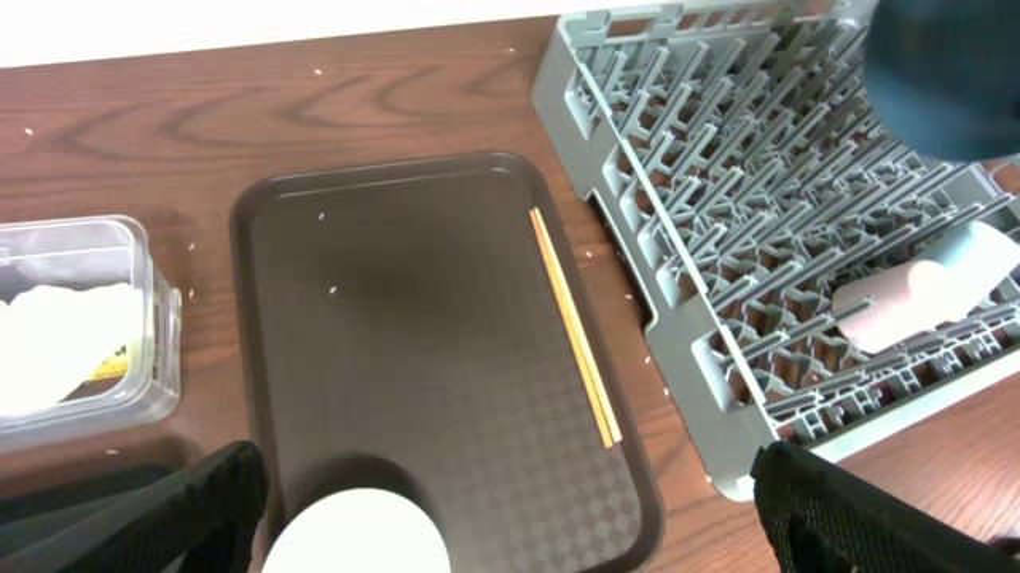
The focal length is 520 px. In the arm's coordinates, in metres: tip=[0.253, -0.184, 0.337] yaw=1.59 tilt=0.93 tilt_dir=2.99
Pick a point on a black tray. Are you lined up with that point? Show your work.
Black tray: at (416, 387)
Spot straight below the gripper: (416, 522)
Offset right in the picture ≈ -0.007 m
Offset up in the picture ≈ 0.106 m
Picture right, in the arm's axes = (cos(yaw), sin(yaw)) = (cos(1.59), sin(1.59)) = (-0.019, 1.000)
Picture up, in the arm's axes = (-sin(yaw), cos(yaw)) = (-1.000, -0.019)
Move = offset right · picture right + offset up · picture up = -0.007 · (-0.019, 1.000) + 0.106 · (-1.000, -0.019) = (-0.106, -0.009) m
Goal = tip + move = (0.253, -0.184) + (-0.106, -0.009) = (0.147, -0.193) m
Distance to move = √((-0.106)² + (-0.009)²) = 0.106 m
Lined up (within 0.02 m)? 0.106 ≥ 0.02, so no
